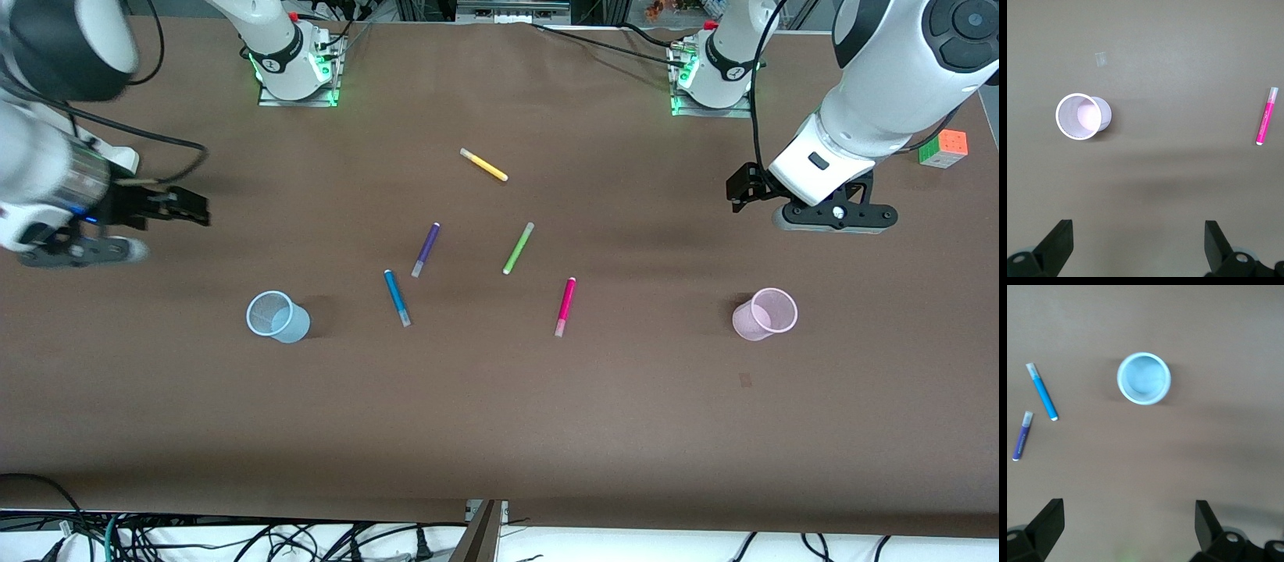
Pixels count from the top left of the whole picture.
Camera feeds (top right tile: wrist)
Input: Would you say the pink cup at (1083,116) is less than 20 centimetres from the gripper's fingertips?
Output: no
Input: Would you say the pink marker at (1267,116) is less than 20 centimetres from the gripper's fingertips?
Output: no
